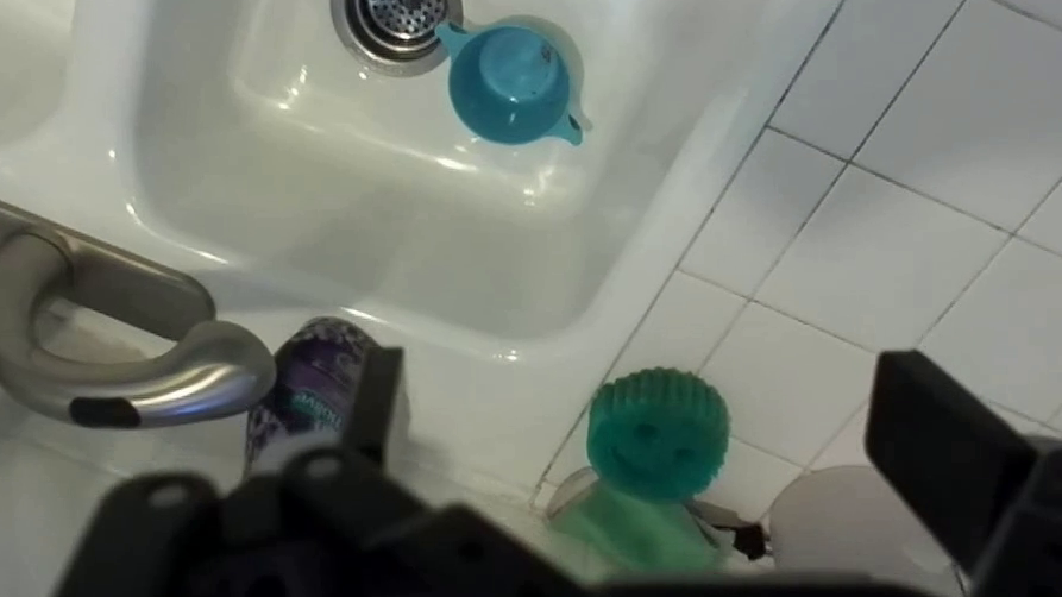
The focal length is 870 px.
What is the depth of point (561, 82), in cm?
70.2
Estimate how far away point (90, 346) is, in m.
0.69
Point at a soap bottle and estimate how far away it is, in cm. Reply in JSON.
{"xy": [319, 375], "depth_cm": 59.7}
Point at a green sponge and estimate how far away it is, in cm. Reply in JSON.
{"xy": [658, 438], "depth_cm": 60.2}
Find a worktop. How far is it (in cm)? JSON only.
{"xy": [917, 255], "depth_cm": 54.5}
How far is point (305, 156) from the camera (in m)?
0.77
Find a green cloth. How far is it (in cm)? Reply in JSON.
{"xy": [643, 528], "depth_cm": 66.8}
